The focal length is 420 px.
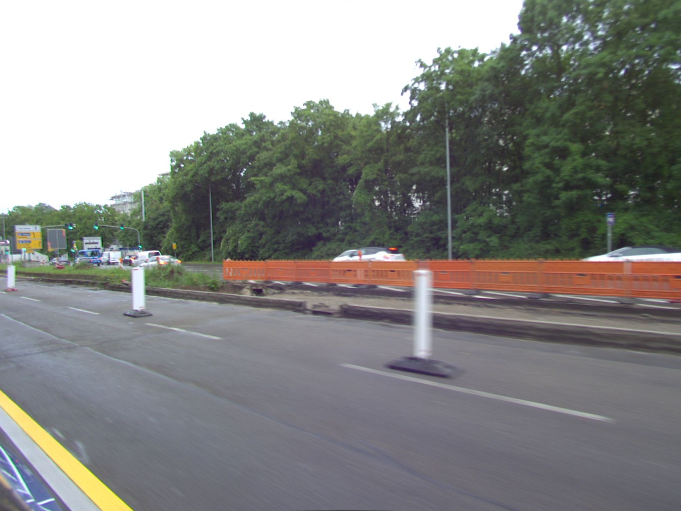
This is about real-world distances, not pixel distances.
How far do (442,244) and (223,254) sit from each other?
34.3 m

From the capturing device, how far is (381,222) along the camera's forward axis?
3461 centimetres

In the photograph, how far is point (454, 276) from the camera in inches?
564

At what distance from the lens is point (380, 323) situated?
33.5 feet

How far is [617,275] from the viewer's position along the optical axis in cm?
1097

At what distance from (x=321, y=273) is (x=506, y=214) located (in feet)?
51.3

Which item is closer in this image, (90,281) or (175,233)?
(90,281)

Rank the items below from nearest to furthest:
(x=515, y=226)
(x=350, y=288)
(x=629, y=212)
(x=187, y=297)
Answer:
(x=187, y=297) < (x=350, y=288) < (x=629, y=212) < (x=515, y=226)

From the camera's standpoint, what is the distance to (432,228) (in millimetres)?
31107

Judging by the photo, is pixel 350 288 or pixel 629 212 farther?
pixel 629 212

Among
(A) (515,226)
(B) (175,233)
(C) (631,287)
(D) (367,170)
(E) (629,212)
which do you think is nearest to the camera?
(C) (631,287)

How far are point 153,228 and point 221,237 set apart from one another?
17.5 metres

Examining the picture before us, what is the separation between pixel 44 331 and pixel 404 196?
3375 cm

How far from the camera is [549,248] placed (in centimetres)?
2385

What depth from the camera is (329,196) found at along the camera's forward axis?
3952 cm

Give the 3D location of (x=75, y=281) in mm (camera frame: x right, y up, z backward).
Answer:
(-16991, -1602, -27497)

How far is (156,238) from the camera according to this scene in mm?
72071

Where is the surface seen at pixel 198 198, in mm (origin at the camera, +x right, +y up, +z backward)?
(-18963, 7400, -56930)

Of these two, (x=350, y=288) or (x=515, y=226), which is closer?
(x=350, y=288)

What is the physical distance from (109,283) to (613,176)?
2922 centimetres

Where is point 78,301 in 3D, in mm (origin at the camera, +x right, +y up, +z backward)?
(-10167, -1716, -16623)

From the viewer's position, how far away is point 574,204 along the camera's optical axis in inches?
905

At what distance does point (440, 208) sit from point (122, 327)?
96.2 ft
